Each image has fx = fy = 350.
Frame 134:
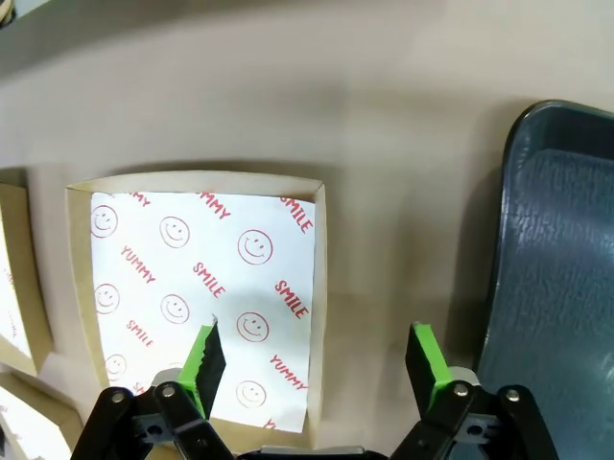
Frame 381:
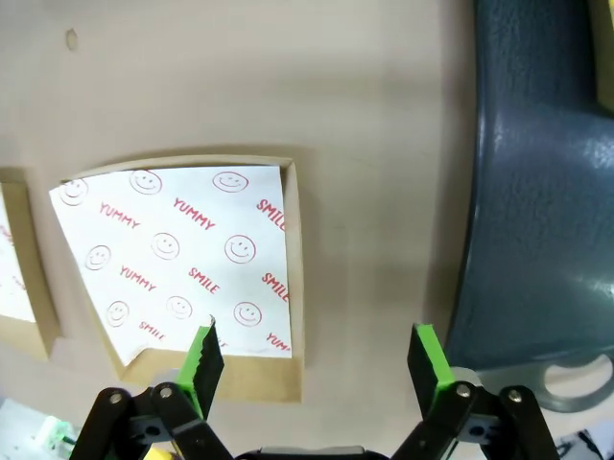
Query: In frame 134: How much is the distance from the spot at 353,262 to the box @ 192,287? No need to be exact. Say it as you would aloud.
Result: Nine centimetres.
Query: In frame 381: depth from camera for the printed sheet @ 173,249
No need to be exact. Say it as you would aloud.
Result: Nineteen centimetres.
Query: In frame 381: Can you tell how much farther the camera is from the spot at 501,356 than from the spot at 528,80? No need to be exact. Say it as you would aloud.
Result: Six centimetres.
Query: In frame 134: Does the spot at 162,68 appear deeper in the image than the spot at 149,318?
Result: Nope.
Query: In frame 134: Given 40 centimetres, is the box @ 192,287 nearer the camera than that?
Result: Yep.
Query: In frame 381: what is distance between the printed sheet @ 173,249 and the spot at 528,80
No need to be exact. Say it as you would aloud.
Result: Twenty-two centimetres.
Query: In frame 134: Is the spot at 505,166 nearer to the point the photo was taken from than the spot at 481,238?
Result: Yep.
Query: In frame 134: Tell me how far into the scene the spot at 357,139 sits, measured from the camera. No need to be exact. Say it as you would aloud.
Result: Fifteen centimetres.
